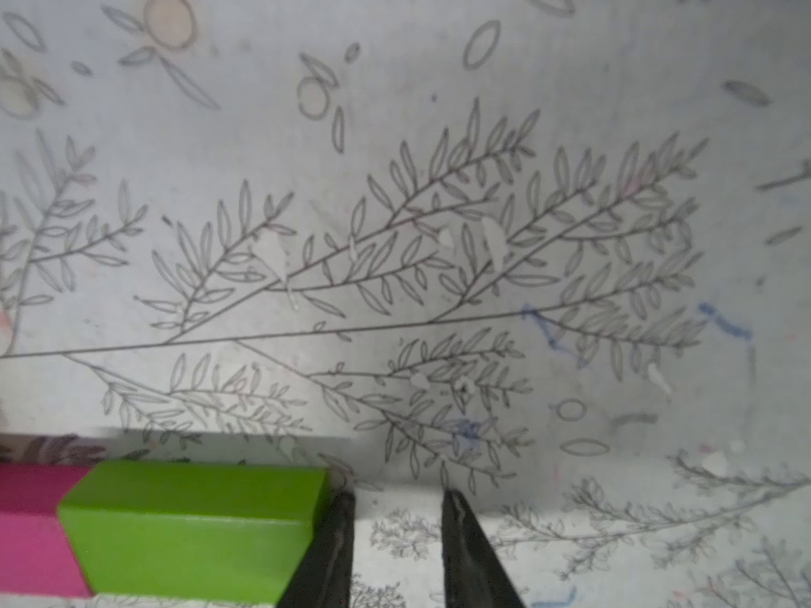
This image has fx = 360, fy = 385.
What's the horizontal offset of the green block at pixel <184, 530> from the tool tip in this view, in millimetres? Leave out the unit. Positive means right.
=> -50
